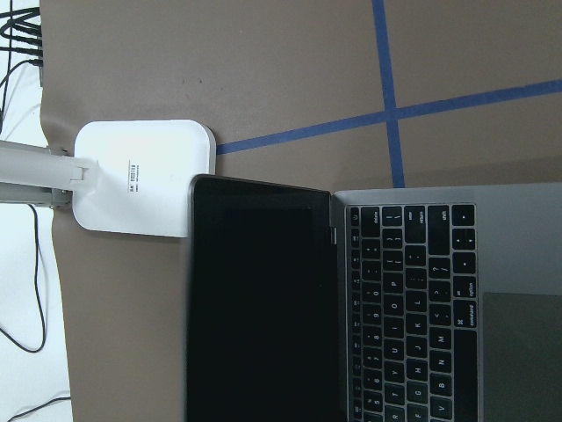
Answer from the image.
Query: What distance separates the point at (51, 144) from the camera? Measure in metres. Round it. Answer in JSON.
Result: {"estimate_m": 0.49}
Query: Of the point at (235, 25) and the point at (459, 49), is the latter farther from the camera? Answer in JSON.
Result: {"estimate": false}
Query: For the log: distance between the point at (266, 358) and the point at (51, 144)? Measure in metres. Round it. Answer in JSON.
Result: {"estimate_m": 0.40}
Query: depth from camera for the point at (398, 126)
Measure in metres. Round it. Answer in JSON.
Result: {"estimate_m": 0.36}
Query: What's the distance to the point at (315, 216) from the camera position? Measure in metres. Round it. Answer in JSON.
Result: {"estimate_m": 0.33}
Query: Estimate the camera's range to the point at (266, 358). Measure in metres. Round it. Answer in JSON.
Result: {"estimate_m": 0.25}
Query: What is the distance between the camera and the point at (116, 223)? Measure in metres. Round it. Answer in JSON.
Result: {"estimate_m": 0.45}
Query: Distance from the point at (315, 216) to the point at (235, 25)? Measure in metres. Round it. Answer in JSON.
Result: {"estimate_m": 0.22}
